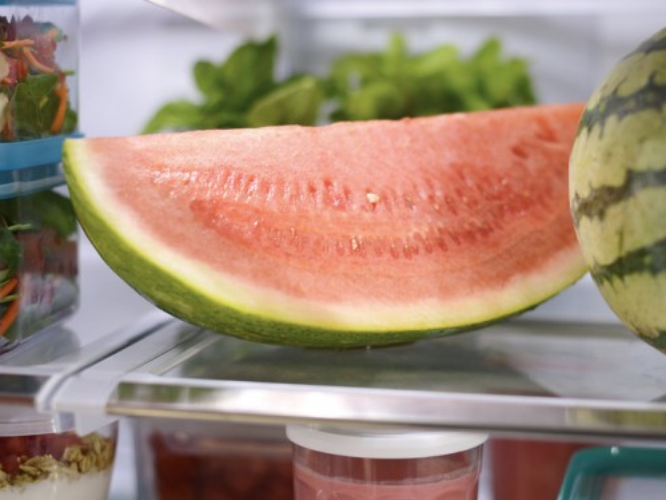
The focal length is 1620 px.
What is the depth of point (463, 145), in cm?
94.9
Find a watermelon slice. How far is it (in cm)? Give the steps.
Position in the image: (337, 225)
Edges: (84, 225), (569, 221)
Apparent size = sqrt((569 - 84)**2 + (225 - 221)**2) = 485 px
Physical size ~ 26.5 cm
Depth = focal length * physical size / apparent size = 1620 * 26.5 / 485 = 88.5 cm
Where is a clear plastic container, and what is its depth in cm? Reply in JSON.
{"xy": [3, 471], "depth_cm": 84.8}
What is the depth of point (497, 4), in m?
1.155
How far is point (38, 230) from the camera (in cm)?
88.1
